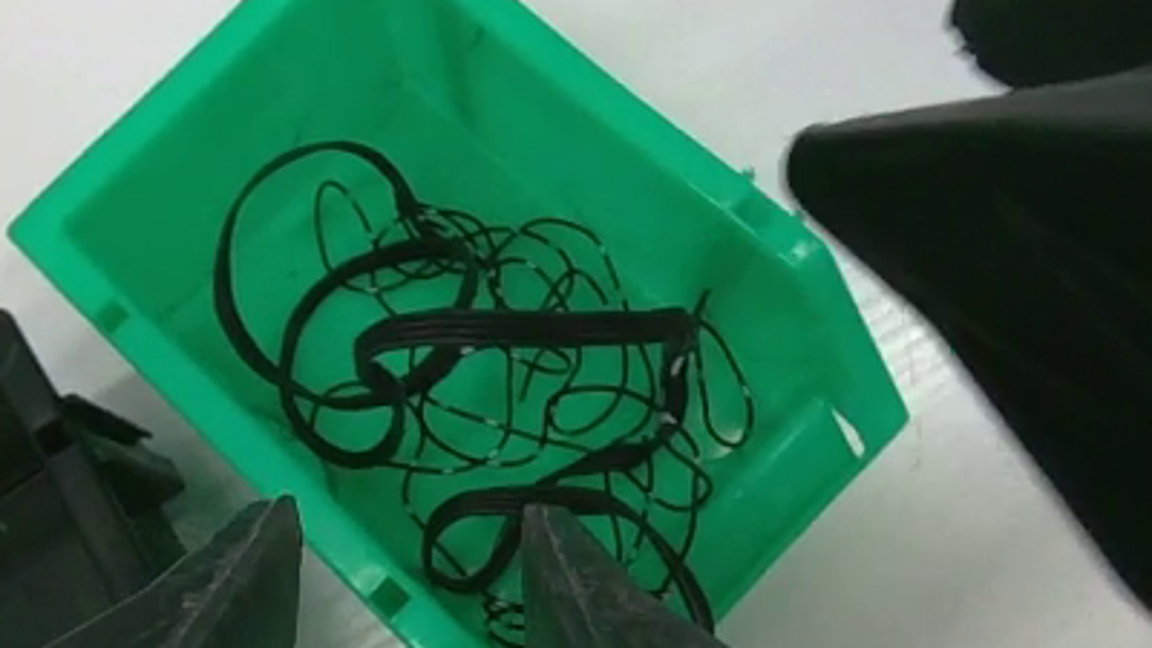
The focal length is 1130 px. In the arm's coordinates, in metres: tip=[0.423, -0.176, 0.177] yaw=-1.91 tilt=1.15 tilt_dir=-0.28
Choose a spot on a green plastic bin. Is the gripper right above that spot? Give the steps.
Green plastic bin: at (375, 38)
Spot straight below the gripper: (504, 605)
Gap right in the image ≈ -0.028 m
Gap up in the image ≈ 0.143 m
Image right, in the arm's axes = (cos(yaw), sin(yaw)) = (cos(-1.91), sin(-1.91)) = (-0.333, -0.943)
Image up, in the arm's axes = (-sin(yaw), cos(yaw)) = (0.943, -0.333)
Move = gap right × image right + gap up × image up = -0.028 × (-0.333, -0.943) + 0.143 × (0.943, -0.333) = (0.144, -0.021) m
Goal = tip + move = (0.423, -0.176) + (0.144, -0.021) = (0.567, -0.197) m
Length of the move = √(0.144² + (-0.021)²) = 0.146 m
Lined up (within 0.02 m)? 0.146 ≥ 0.02, so no
